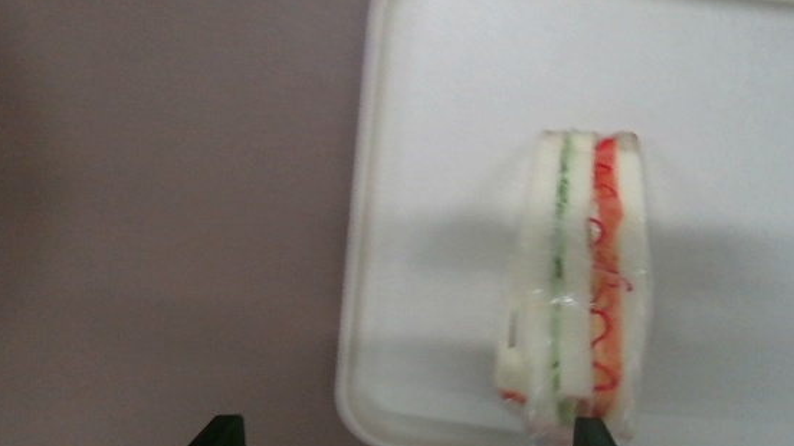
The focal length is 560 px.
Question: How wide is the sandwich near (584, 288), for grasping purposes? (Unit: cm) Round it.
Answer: 6 centimetres

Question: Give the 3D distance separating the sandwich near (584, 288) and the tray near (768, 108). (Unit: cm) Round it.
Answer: 14 centimetres

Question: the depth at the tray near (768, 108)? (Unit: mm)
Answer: 275 millimetres

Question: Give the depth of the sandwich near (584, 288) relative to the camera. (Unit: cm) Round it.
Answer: 22 centimetres

